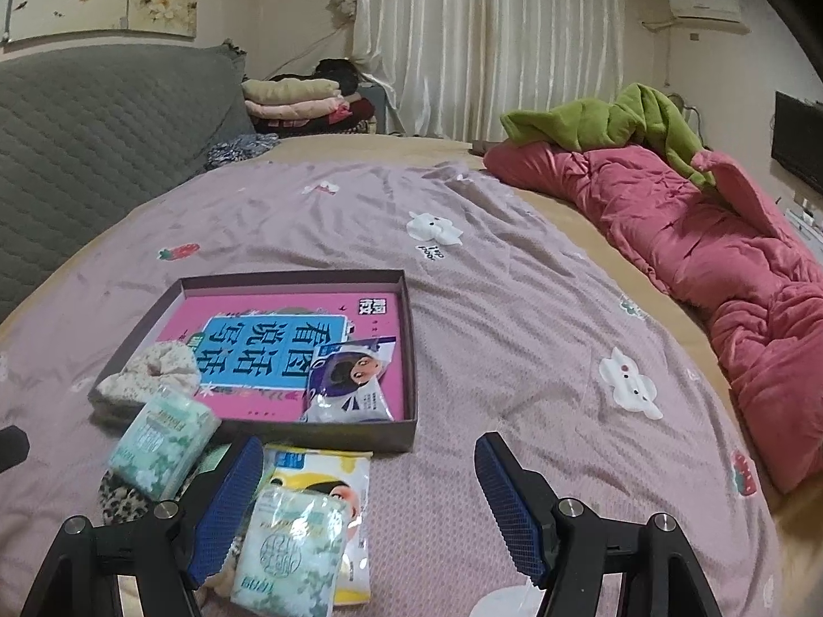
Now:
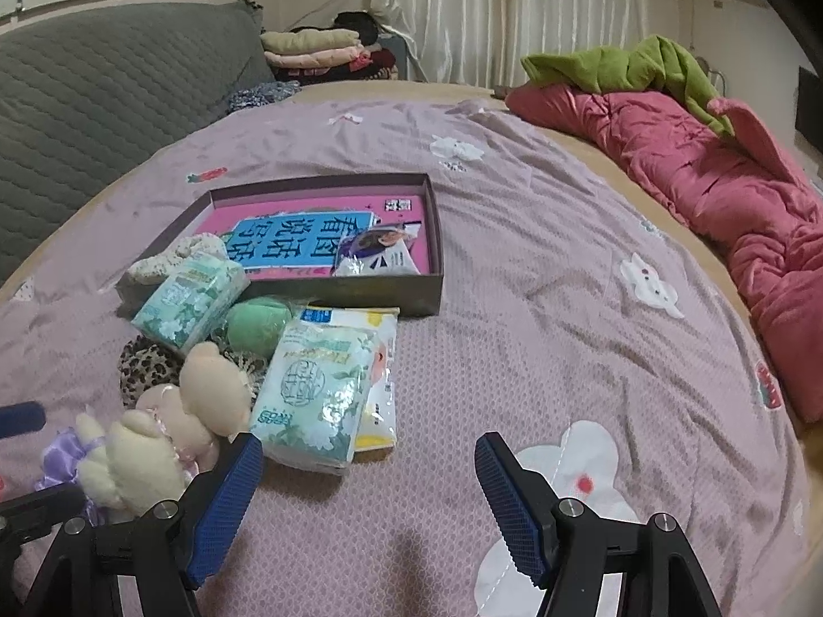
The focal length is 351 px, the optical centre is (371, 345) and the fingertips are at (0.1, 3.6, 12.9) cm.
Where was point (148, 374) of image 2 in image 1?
[129, 517]
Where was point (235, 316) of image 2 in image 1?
[209, 467]
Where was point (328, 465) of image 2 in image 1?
out of view
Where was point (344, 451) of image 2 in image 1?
out of view
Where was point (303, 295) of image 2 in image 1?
[275, 438]
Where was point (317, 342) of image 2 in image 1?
[292, 512]
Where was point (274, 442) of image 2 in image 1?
[259, 608]
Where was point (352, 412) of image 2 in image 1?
[329, 584]
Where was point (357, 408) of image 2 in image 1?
[333, 579]
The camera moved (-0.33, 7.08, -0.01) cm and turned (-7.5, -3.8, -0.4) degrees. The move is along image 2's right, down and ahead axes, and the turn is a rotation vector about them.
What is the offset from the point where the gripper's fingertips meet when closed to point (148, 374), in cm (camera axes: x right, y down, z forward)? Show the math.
Same point in image 1: (129, 517)
Lens distortion: too large to triangulate
Depth ≈ 19.5 cm
Right of the camera ≈ -14.6 cm
Down from the camera ≈ 1.9 cm
From the fingertips = (right, down, depth) - fingertips = (-14.6, 1.9, 19.5) - (0.1, 3.6, 12.9) = (-14.7, -1.7, 6.6) cm
Would the fingertips close on that exact spot? no
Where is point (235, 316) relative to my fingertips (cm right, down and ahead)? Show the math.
Same point in image 1: (209, 467)
Lens distortion: too large to triangulate
Depth ≈ 21.5 cm
Right of the camera ≈ -8.8 cm
Down from the camera ≈ -1.9 cm
From the fingertips = (right, down, depth) - fingertips = (-8.8, -1.9, 21.5) - (0.1, 3.6, 12.9) = (-8.9, -5.5, 8.6) cm
Would the fingertips close on that exact spot? no
